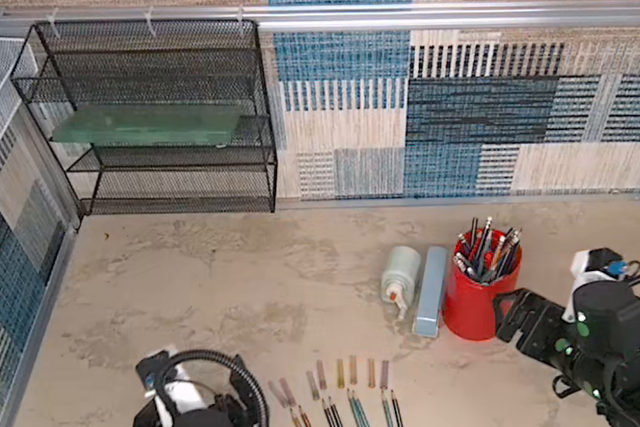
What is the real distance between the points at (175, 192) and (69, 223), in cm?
21.8
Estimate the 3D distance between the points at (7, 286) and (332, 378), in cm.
54.7
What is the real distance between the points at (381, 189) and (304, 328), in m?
0.343
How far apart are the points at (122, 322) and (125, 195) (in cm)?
29.6
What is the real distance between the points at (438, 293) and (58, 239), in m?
0.735
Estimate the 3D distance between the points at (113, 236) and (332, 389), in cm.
52.1
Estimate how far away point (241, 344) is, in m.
1.046
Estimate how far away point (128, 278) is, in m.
1.139
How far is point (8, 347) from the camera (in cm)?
105.2
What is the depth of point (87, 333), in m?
1.056
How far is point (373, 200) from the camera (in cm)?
127.0
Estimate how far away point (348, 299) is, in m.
1.101
